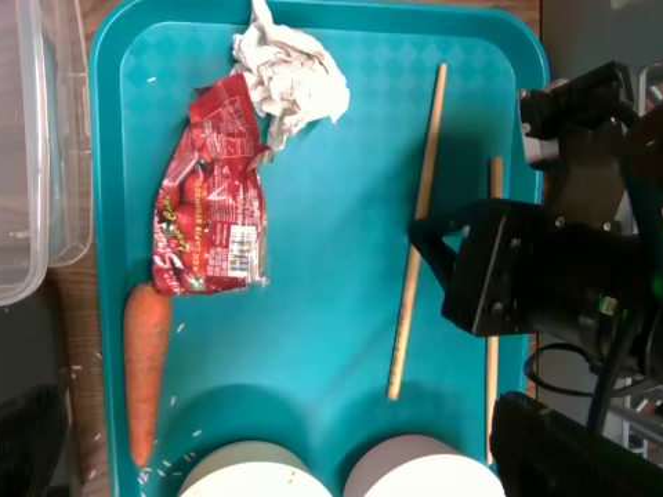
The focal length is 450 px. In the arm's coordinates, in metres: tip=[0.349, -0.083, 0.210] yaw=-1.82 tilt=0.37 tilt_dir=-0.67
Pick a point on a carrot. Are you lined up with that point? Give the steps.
Carrot: pixel (148, 305)
Where the gripper would land: (231, 266)
Error right in the image ≈ -0.052 m
Error up in the image ≈ -0.024 m
Image right, in the arm's axes = (cos(yaw), sin(yaw)) = (cos(-1.82), sin(-1.82)) = (-0.247, -0.969)
Image up, in the arm's axes = (-sin(yaw), cos(yaw)) = (0.969, -0.247)
Move = error right * image right + error up * image up = -0.052 * (-0.247, -0.969) + (-0.024) * (0.969, -0.247) = (-0.010, 0.056) m
Goal = tip + move = (0.349, -0.083) + (-0.010, 0.056) = (0.339, -0.027) m
Length of the move = sqrt((-0.010)^2 + 0.056^2) = 0.057 m
Lined up (within 0.02 m)? 0.057 >= 0.02, so no
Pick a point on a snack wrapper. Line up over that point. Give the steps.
Snack wrapper: pixel (210, 216)
Where the gripper would land: (231, 266)
Error right in the image ≈ -0.013 m
Error up in the image ≈ 0.032 m
Image right, in the arm's axes = (cos(yaw), sin(yaw)) = (cos(-1.82), sin(-1.82)) = (-0.247, -0.969)
Image up, in the arm's axes = (-sin(yaw), cos(yaw)) = (0.969, -0.247)
Move = error right * image right + error up * image up = -0.013 * (-0.247, -0.969) + 0.032 * (0.969, -0.247) = (0.034, 0.005) m
Goal = tip + move = (0.349, -0.083) + (0.034, 0.005) = (0.383, -0.078) m
Length of the move = sqrt(0.034^2 + 0.005^2) = 0.034 m
Lined up before moving (within 0.02 m)? 0.034 >= 0.02, so no
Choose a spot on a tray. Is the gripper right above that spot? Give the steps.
Tray: pixel (276, 366)
Where the gripper would land: (231, 266)
Error right in the image ≈ 0.033 m
Error up in the image ≈ -0.077 m
Image right, in the arm's axes = (cos(yaw), sin(yaw)) = (cos(-1.82), sin(-1.82)) = (-0.247, -0.969)
Image up, in the arm's axes = (-sin(yaw), cos(yaw)) = (0.969, -0.247)
Move = error right * image right + error up * image up = 0.033 * (-0.247, -0.969) + (-0.077) * (0.969, -0.247) = (-0.083, -0.013) m
Goal = tip + move = (0.349, -0.083) + (-0.083, -0.013) = (0.266, -0.096) m
Length of the move = sqrt((-0.083)^2 + (-0.013)^2) = 0.084 m
Lined up (within 0.02 m)? 0.084 >= 0.02, so no
